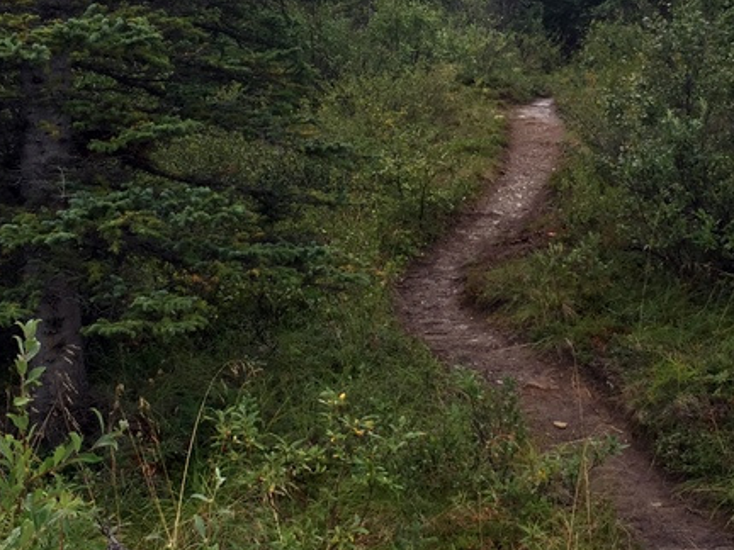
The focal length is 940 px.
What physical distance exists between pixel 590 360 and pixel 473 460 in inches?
123

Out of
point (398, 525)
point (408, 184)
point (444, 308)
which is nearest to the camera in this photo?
point (398, 525)

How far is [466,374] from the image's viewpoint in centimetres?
869

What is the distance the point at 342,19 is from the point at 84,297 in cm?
1583

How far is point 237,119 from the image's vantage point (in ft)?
26.8

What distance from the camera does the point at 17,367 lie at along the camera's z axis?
133 inches

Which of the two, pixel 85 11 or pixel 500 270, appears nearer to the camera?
pixel 85 11

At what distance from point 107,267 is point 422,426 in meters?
2.87

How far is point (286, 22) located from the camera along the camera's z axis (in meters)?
8.42

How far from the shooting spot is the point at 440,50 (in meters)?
26.6

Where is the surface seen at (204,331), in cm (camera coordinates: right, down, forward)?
(-165, 57, 1015)

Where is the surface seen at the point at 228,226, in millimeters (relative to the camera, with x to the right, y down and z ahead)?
(-1163, -431, 8239)

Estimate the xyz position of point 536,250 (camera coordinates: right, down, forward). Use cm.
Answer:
(242, -36, 1327)

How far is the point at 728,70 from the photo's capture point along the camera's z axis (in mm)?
11267

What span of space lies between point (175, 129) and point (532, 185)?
11394 mm

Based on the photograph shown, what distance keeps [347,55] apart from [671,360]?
13.1 meters

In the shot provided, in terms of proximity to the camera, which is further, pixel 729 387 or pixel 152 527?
pixel 729 387

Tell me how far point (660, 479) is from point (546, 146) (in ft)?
47.3

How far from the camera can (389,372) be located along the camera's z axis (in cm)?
952

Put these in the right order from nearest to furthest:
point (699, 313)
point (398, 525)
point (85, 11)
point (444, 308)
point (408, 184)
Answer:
point (398, 525) < point (85, 11) < point (699, 313) < point (444, 308) < point (408, 184)

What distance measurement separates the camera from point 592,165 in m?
14.8

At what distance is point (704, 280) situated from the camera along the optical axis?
10674 millimetres

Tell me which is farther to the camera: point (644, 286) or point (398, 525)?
point (644, 286)
